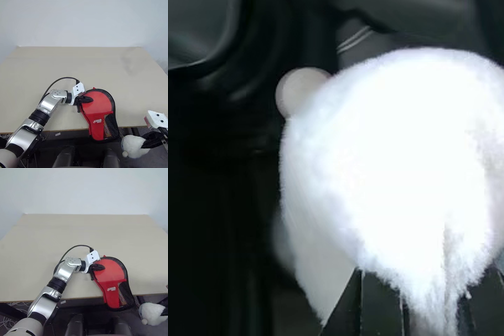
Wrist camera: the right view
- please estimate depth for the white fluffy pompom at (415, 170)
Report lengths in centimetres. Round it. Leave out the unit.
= 8
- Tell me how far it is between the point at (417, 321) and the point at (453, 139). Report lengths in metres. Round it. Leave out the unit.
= 0.03
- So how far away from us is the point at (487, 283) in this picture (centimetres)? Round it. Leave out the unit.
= 7
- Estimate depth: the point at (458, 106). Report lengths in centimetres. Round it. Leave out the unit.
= 9
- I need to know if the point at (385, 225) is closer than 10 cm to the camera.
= yep
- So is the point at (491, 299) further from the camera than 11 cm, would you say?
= nope
